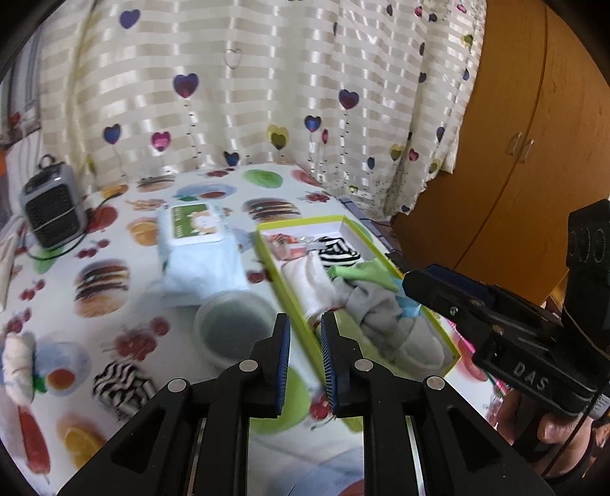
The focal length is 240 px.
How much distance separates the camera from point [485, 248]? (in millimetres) Depth: 723 millimetres.
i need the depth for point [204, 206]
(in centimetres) 27.9 centimetres, roughly.
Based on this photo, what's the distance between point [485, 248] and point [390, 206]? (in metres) My estimate is 0.460 metres.
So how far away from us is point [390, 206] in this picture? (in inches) Estimated at 38.8 inches.
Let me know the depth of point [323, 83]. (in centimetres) Roughly 47.5 centimetres.
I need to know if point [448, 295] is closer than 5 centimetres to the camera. nope
